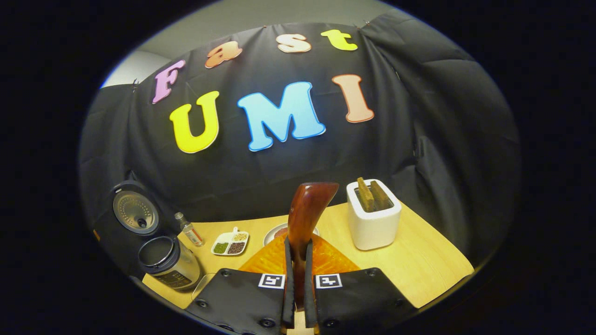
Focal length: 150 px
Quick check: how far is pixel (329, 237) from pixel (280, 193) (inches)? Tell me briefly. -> The distance from pixel (329, 237) to pixel (280, 193) is 14.1 inches.
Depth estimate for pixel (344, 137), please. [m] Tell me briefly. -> In this image, the depth of pixel (344, 137) is roughly 0.695 meters.
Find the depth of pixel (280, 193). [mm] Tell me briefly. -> Pixel (280, 193) sits 729 millimeters from the camera.
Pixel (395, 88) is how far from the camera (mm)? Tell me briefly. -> Looking through the camera, pixel (395, 88) is about 599 millimeters away.
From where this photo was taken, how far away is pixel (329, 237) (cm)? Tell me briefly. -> Pixel (329, 237) has a depth from the camera of 46.8 centimeters.
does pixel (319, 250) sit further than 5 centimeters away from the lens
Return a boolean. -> True
